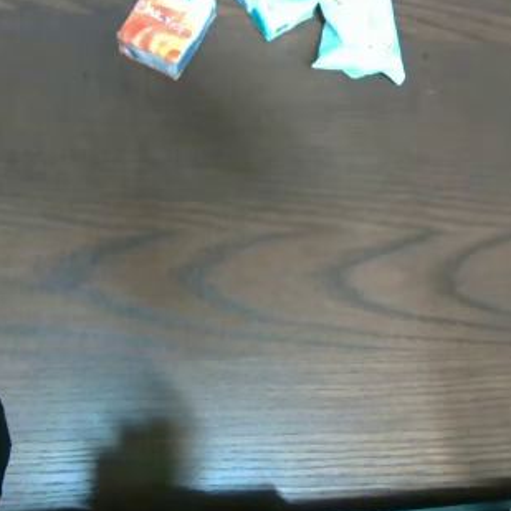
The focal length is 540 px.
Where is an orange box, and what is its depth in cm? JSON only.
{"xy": [176, 10], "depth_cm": 42.1}
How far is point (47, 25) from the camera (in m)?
0.427
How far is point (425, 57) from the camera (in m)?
0.486
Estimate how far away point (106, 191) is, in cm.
40.9
